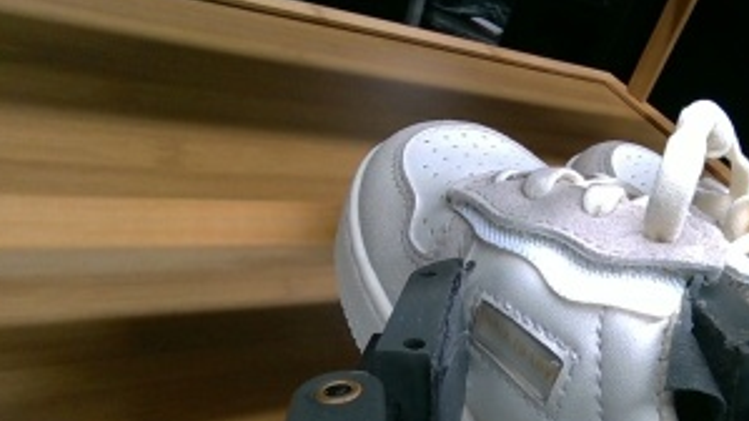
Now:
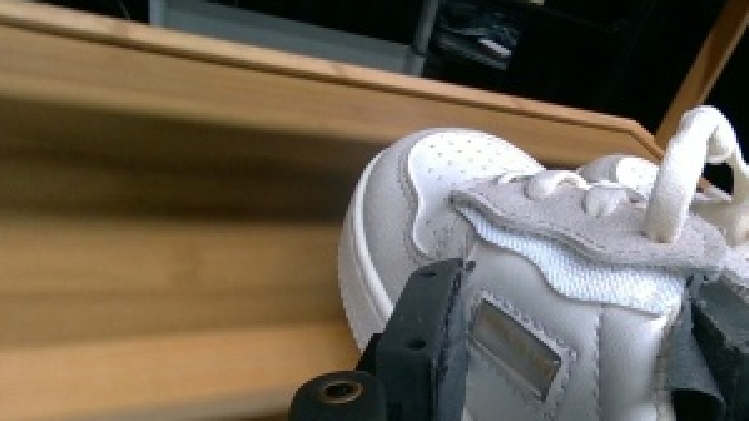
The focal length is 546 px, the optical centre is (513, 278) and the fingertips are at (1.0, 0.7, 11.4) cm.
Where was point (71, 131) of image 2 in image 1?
[61, 43]
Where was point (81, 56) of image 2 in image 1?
out of view
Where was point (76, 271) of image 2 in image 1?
[69, 149]
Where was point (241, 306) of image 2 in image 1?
[220, 186]
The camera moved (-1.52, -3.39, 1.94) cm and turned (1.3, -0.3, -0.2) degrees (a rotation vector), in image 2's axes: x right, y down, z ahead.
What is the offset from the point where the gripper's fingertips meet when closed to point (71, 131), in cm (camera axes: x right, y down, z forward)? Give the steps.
Match in image 1: (61, 43)
Lens distortion: small
Without the rotation = (61, 43) rotated by (-1.3, 0.3, 0.2) degrees = (71, 57)
Shift in y = 57 - 131 = -74 px
Pixels from centre = 57 - 278 = -221 px
Depth = (focal length * move down - pixels from centre * move ahead) / shift = (546 * (-3.39) - (-221) * 1.94) / (-74) = (-1850.94 - (-428.74)) / (-74) = -1422.2 / (-74) = 19.2 cm
Right of the camera ~ -15.8 cm
Down from the camera ~ -5.2 cm
Offset = (right, down, depth) - fingertips = (-15.8, -5.2, 19.2) - (1.0, 0.7, 11.4) = (-16.8, -5.9, 7.8) cm
Between the fingers? no
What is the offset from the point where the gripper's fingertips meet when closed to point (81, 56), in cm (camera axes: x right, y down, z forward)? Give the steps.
Match in image 1: out of view, so can't triangulate
Depth ~ 22.7 cm
Right of the camera ~ -18.2 cm
Down from the camera ~ -9.4 cm
Offset = (right, down, depth) - fingertips = (-18.2, -9.4, 22.7) - (1.0, 0.7, 11.4) = (-19.2, -10.1, 11.3) cm
Between the fingers? no
